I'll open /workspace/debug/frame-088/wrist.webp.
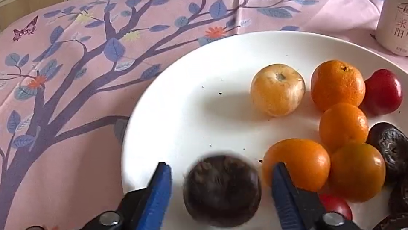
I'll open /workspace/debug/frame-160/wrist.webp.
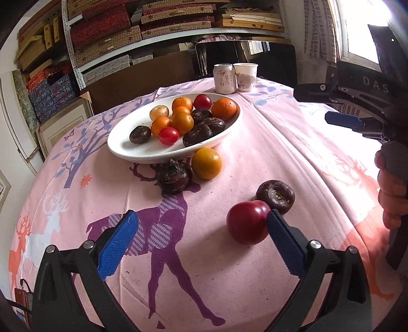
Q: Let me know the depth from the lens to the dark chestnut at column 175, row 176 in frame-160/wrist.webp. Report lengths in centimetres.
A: about 17.6 centimetres
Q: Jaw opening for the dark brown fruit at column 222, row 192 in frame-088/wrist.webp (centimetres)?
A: about 3.5 centimetres
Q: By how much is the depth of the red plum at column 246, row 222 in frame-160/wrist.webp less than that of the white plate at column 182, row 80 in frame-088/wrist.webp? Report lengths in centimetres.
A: 9.5 centimetres
